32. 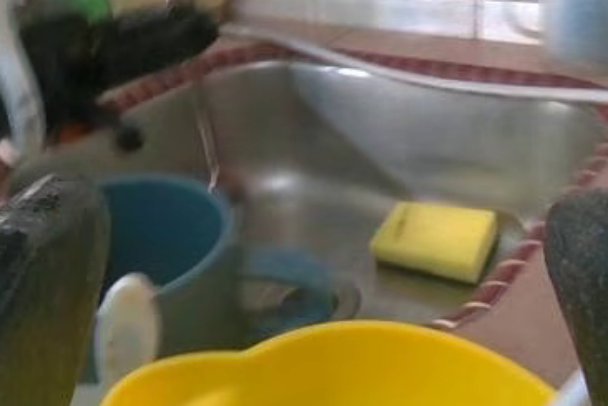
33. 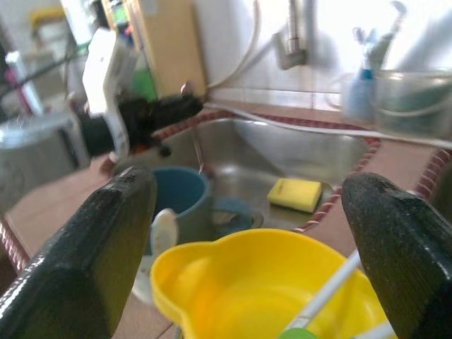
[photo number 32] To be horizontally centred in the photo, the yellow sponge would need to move left.
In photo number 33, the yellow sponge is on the right.
